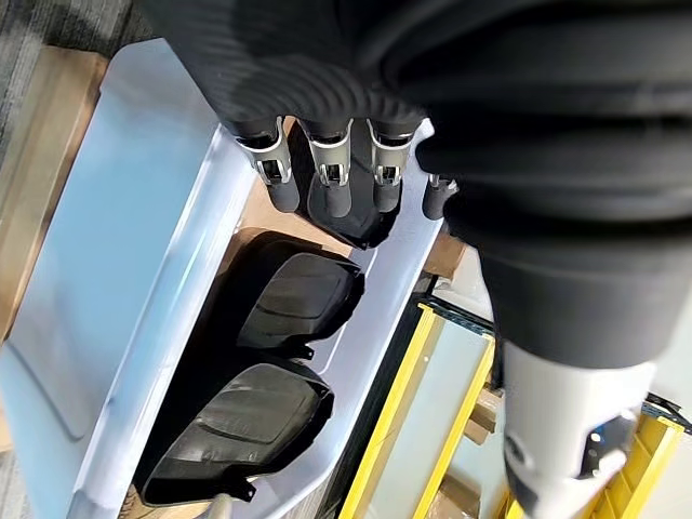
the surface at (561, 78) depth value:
0.04 m
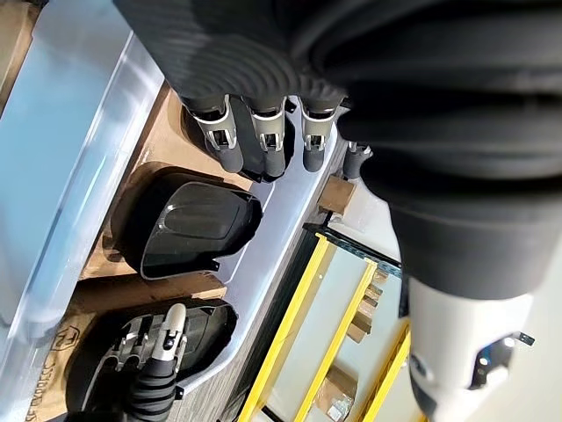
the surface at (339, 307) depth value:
1.31 m
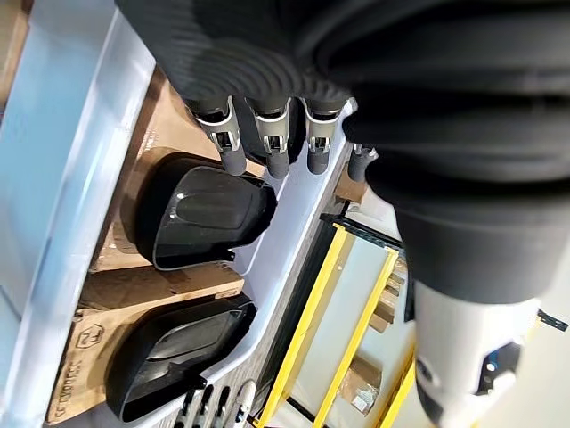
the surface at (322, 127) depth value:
0.14 m
